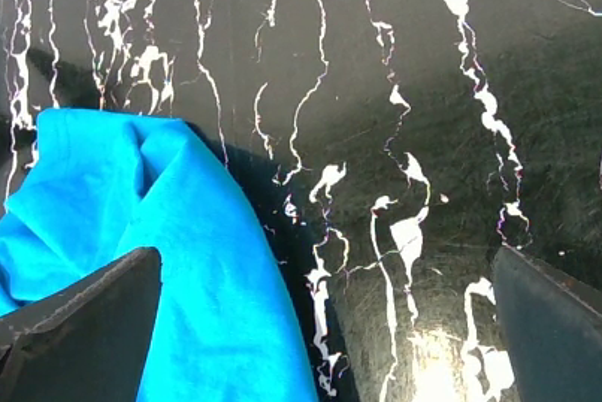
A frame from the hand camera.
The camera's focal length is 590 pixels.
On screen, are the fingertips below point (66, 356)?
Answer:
No
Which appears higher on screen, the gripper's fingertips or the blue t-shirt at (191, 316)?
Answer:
The gripper's fingertips
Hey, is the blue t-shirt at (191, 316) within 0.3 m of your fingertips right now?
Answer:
Yes
